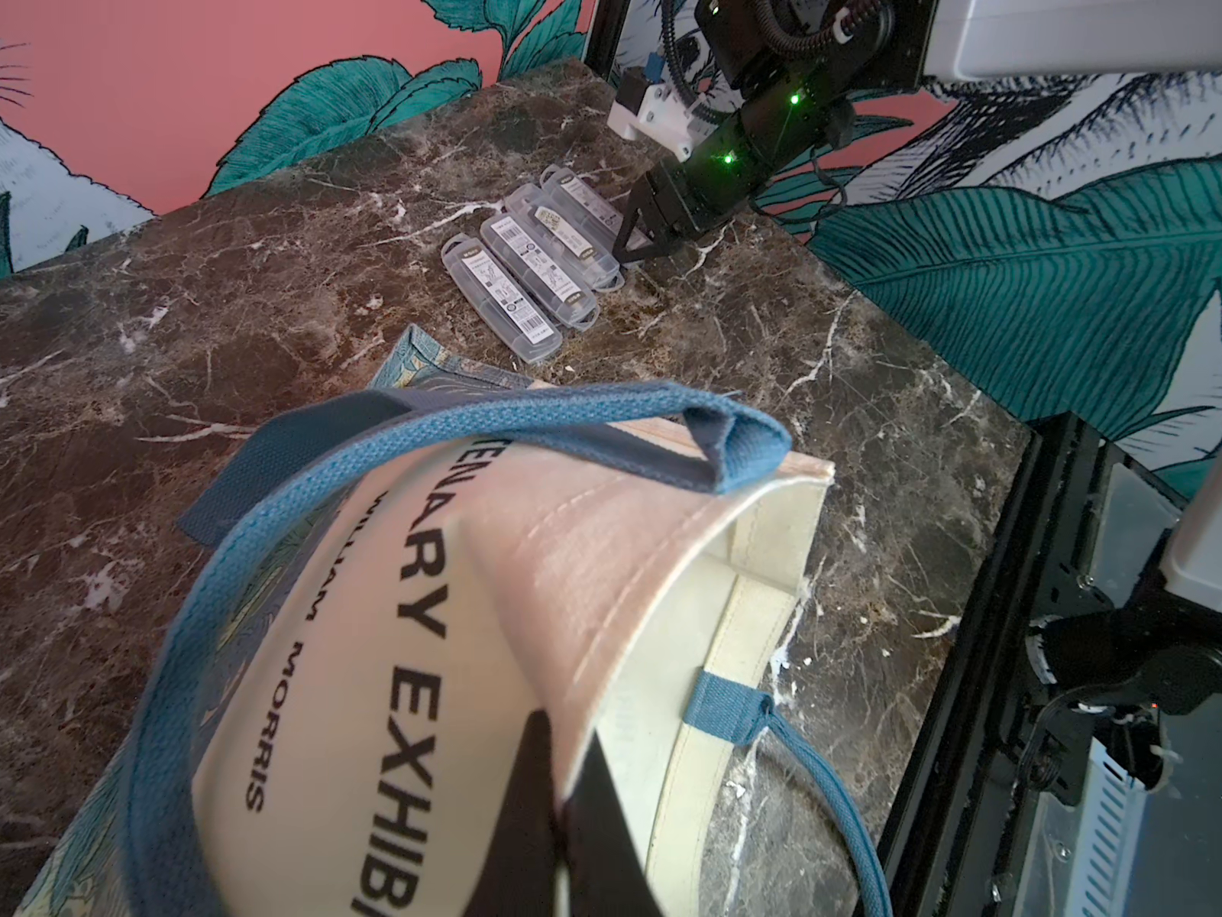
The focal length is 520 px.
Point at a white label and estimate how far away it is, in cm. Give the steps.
Location: (488, 272)
Edge pixels: (472, 254), (543, 338)
Apparent span = √((543 - 472)² + (338 - 254)²) = 110 px
Actual span ≈ 10.2 cm
Depth = focal length × actual span / apparent span = 520 × 10.2 / 110 = 48.2 cm
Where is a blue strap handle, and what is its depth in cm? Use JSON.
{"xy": [554, 418], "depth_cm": 11.7}
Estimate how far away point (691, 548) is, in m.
0.090
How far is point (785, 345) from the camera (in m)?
0.544
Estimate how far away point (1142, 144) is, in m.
0.434
